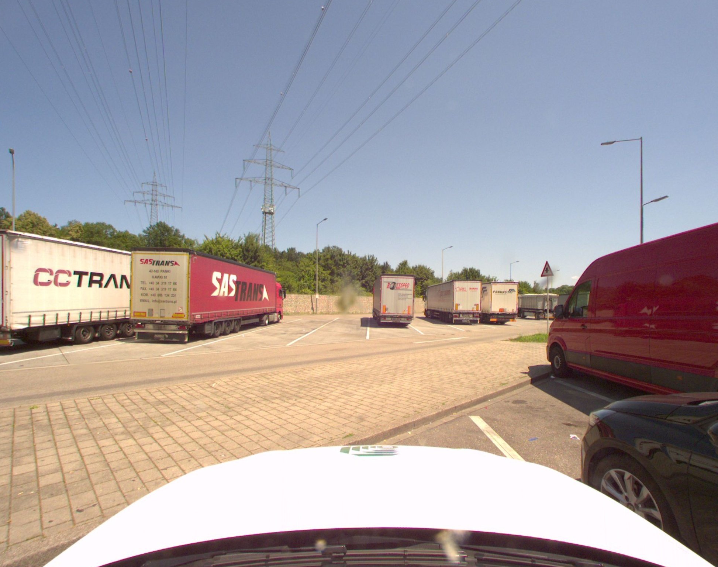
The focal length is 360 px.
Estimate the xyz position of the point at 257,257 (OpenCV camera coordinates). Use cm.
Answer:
(-1307, -319, 4666)

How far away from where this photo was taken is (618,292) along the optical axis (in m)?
5.87

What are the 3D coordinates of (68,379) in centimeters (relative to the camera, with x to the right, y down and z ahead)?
(-645, 212, 791)

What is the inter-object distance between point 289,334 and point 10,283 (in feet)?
38.8

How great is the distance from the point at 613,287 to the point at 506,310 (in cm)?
2808

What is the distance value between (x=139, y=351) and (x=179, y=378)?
7009 millimetres

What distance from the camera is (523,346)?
12865 millimetres

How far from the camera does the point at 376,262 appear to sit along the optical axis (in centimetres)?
6344

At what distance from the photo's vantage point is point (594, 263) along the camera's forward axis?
6.74 metres

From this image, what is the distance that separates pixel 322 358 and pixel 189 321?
752 cm

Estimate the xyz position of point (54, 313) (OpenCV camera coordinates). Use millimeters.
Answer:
(-11173, 1127, 13245)

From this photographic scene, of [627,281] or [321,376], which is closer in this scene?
[627,281]

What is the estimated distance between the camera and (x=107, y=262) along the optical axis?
16.0 meters

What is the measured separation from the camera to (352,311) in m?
53.2

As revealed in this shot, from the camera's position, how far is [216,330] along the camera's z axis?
17.9m

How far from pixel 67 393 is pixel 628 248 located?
9947 millimetres

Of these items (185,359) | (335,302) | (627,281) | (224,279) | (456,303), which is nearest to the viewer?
(627,281)

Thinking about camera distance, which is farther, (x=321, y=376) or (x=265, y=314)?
(x=265, y=314)

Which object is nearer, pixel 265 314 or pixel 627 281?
pixel 627 281

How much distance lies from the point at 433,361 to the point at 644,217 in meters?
21.9

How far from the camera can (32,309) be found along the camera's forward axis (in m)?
12.5

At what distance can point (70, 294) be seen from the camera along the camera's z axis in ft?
45.9

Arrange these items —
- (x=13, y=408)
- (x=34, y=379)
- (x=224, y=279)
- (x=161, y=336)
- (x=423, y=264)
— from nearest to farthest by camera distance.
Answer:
1. (x=13, y=408)
2. (x=34, y=379)
3. (x=161, y=336)
4. (x=224, y=279)
5. (x=423, y=264)
